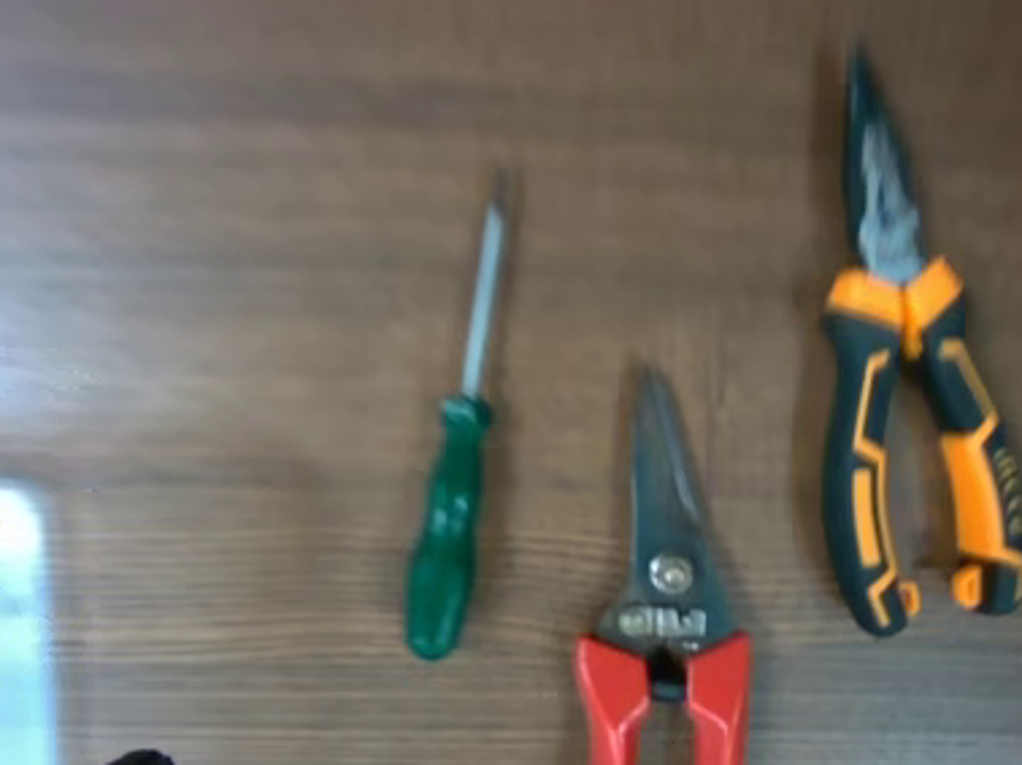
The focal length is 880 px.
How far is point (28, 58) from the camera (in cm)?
23.5
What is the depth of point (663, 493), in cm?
25.4
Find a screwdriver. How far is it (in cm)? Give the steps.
Position in the image: (442, 566)
Endpoints: (427, 659), (509, 171)
Apparent size = √((509 - 427)² + (659 - 171)²) = 495 px
True size ≈ 13.9 cm
Depth = focal length × true size / apparent size = 880 × 13.9 / 495 = 24.7 cm
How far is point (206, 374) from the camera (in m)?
0.247
